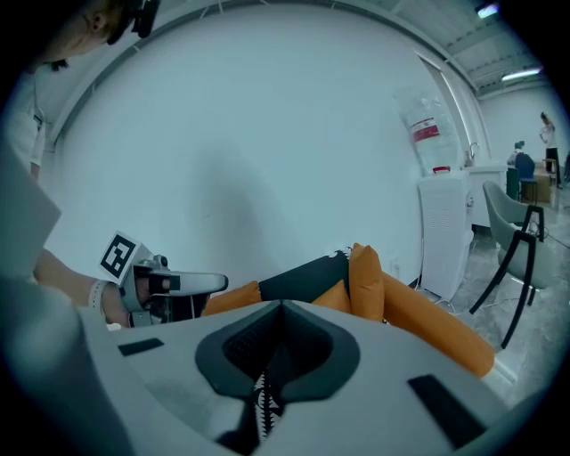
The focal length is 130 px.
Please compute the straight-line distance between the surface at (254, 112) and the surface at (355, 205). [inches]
About 24.9 in.
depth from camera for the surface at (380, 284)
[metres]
Approximately 0.381 m.
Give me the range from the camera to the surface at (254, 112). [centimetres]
The depth is 47.6 cm.
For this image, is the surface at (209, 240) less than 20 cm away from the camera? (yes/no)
No
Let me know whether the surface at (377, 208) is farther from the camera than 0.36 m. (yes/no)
Yes
